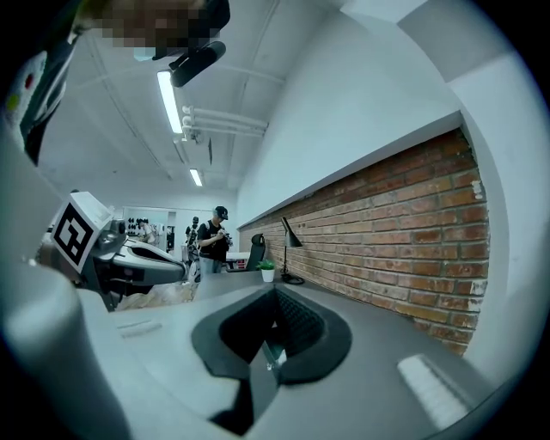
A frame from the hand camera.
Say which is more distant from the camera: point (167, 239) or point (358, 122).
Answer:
point (167, 239)
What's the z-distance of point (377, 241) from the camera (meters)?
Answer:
0.52 m
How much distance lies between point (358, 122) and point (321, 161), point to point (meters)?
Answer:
0.30 m
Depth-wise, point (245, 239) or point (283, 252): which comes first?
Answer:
point (283, 252)
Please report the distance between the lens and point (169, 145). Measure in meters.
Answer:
2.63 m
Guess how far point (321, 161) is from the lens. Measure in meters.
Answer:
0.72 m
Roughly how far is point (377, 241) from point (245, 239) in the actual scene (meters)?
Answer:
3.58 m
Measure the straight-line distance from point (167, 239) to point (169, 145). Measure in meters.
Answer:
3.58 m
